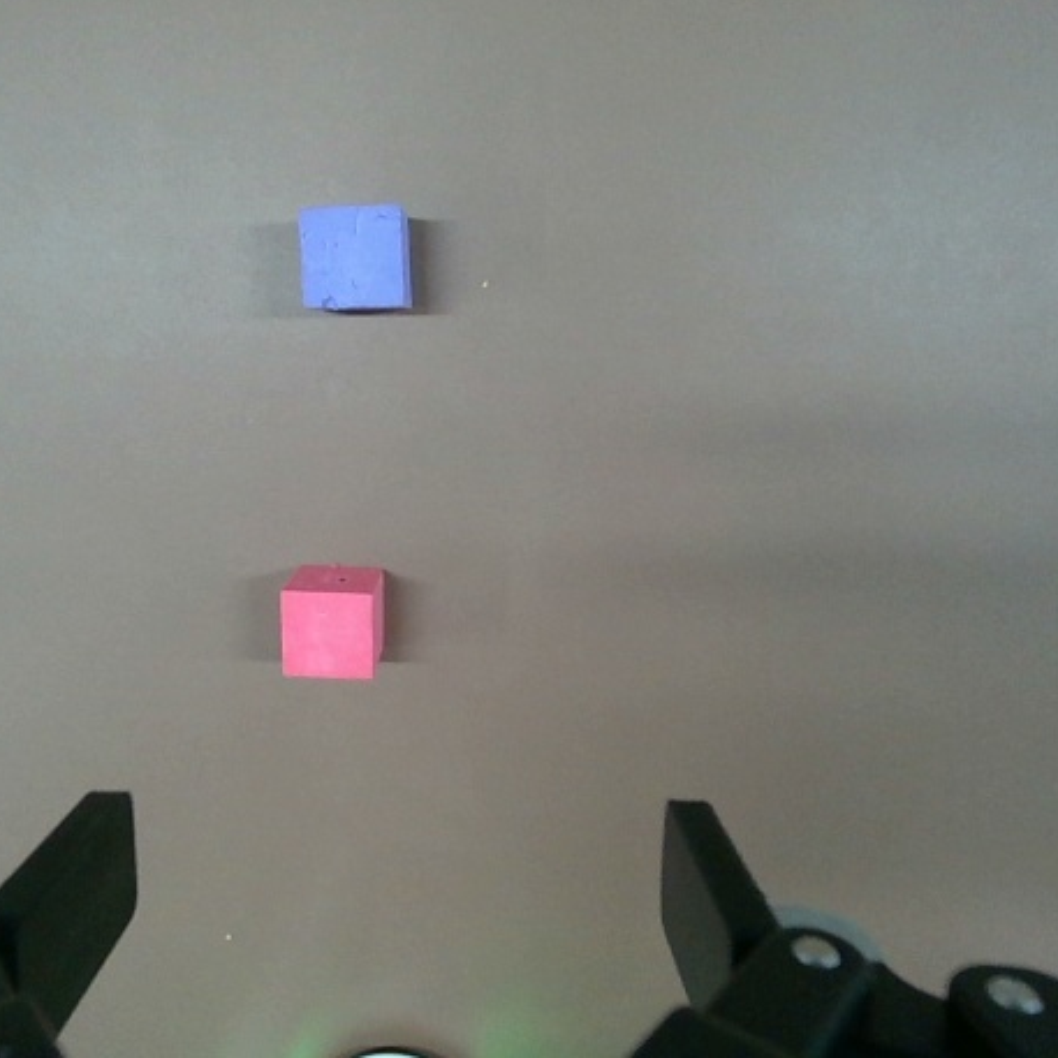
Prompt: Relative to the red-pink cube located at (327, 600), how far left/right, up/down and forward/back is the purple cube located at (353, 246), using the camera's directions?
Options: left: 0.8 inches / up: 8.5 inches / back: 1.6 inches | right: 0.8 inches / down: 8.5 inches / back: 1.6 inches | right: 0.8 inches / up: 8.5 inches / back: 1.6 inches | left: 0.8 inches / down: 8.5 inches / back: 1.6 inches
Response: right: 0.8 inches / up: 8.5 inches / back: 1.6 inches

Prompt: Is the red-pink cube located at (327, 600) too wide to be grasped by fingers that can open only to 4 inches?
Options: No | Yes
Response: No

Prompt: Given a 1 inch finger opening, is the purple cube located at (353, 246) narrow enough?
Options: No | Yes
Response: No

